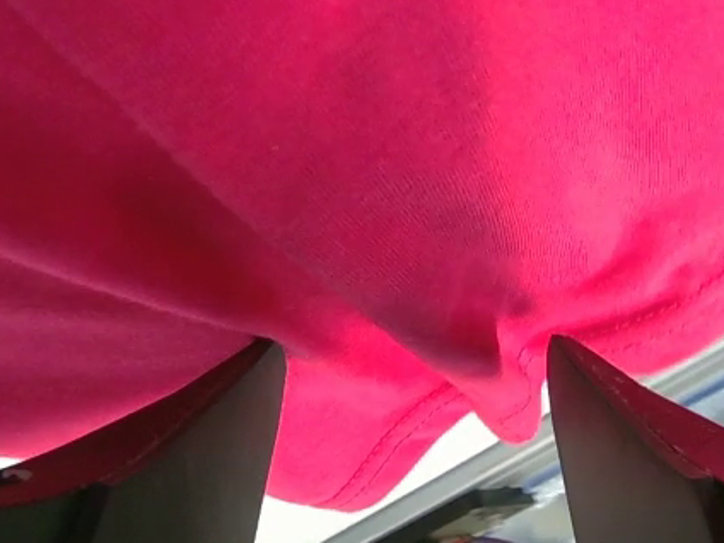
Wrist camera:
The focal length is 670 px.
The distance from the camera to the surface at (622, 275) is 5.8 inches.
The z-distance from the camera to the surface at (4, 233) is 4.3 inches.
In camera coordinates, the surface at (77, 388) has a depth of 5.7 inches.
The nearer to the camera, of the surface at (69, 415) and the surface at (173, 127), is the surface at (173, 127).
